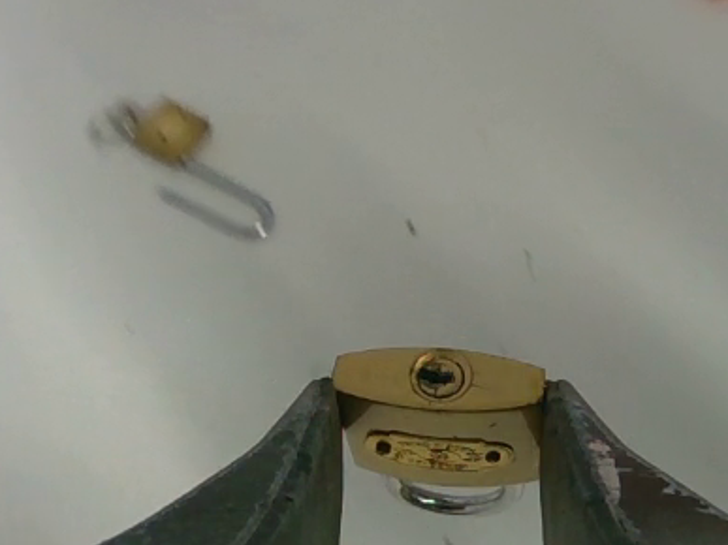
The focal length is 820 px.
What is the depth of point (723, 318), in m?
0.464
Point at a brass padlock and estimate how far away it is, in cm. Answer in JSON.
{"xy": [439, 406], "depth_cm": 13.5}
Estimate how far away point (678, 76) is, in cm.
57.8
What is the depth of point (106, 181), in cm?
38.2
